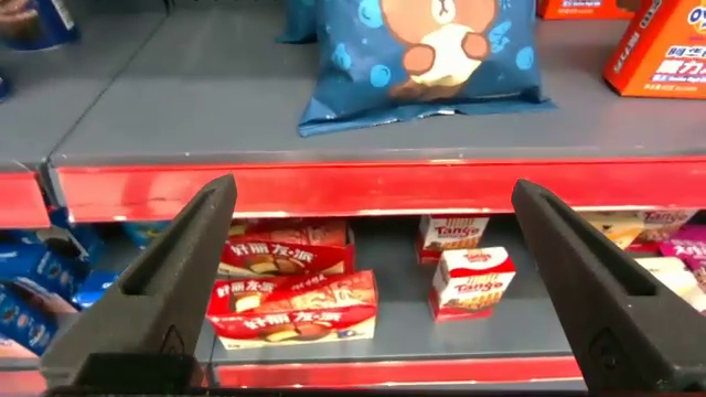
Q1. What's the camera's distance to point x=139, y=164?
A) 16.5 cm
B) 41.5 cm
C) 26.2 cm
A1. C)

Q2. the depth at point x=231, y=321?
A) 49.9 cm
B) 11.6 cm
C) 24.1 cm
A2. A)

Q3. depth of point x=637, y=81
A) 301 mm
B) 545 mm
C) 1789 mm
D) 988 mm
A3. A)

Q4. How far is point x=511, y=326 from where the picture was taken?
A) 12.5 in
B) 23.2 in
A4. B)

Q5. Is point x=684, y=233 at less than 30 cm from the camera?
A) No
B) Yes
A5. A)

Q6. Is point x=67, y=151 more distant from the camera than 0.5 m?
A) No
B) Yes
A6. A)

